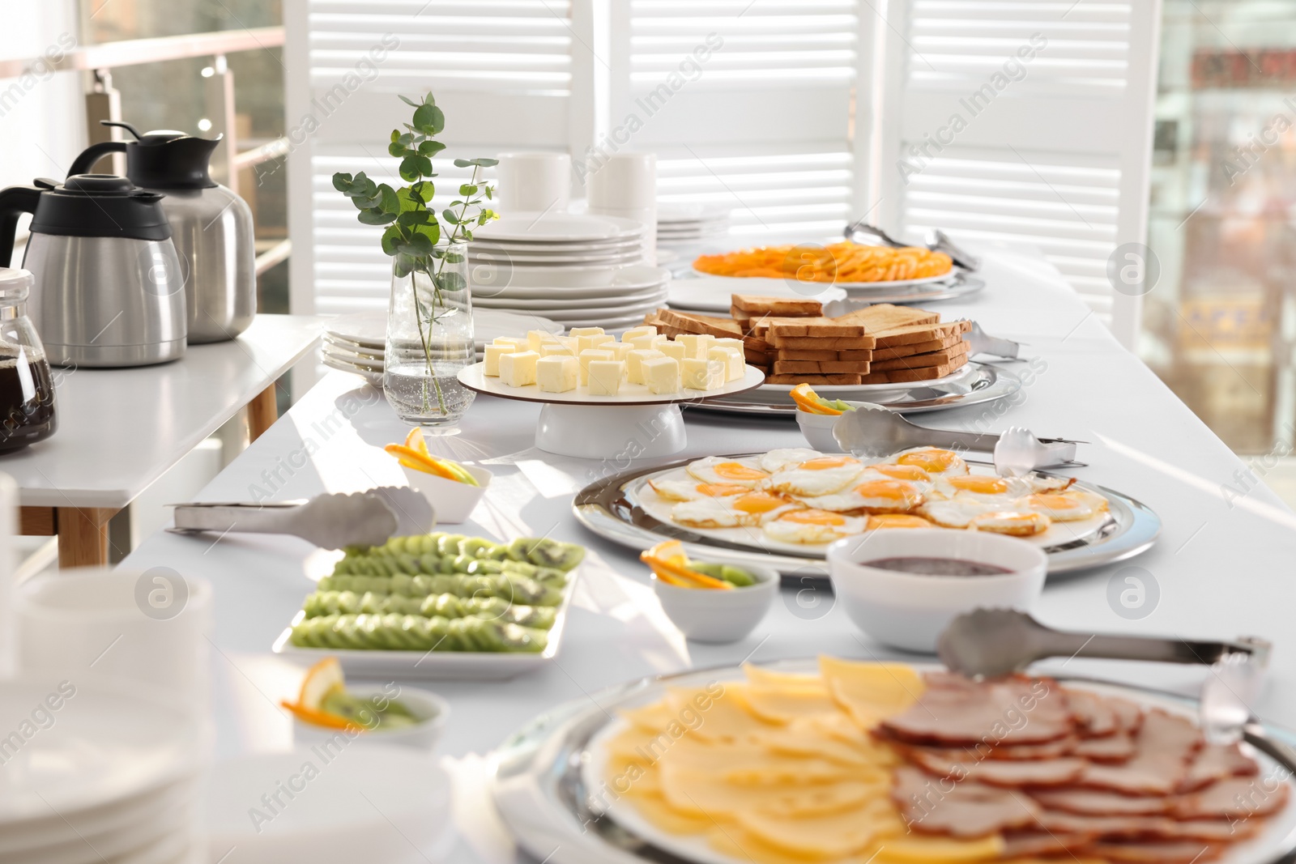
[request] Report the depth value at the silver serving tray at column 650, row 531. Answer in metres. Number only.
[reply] 1.49
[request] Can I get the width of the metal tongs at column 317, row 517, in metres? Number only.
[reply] 0.03
